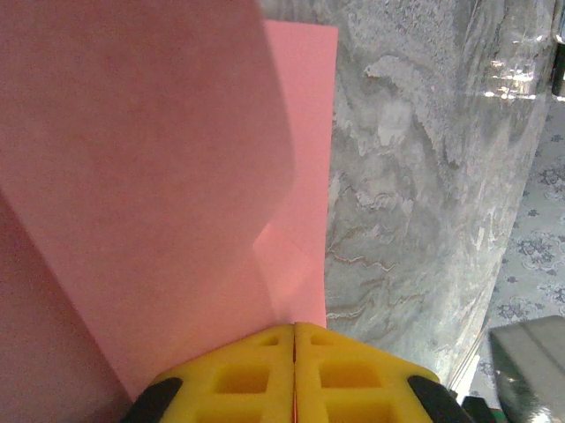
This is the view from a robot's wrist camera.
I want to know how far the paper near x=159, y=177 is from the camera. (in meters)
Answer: About 0.053 meters
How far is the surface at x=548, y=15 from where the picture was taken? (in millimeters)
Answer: About 268 millimeters
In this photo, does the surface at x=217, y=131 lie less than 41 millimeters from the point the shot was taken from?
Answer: No
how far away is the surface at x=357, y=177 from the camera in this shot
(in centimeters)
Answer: About 10.4 centimeters
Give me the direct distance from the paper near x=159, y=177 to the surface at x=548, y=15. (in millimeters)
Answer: About 345 millimeters
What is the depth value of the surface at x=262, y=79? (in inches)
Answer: About 2.5 inches
